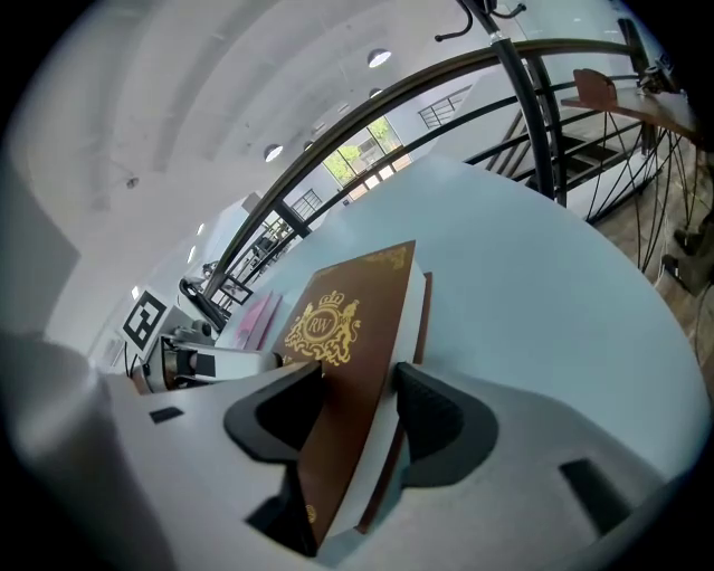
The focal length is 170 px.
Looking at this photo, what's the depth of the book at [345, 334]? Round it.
The depth is 5 inches.

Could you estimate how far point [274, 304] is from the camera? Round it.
16 inches, roughly.

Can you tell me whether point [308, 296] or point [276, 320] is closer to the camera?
Going with point [308, 296].

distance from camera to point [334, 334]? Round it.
Roughly 5 inches from the viewpoint.

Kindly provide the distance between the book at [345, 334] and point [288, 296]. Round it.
Looks like 12 inches.

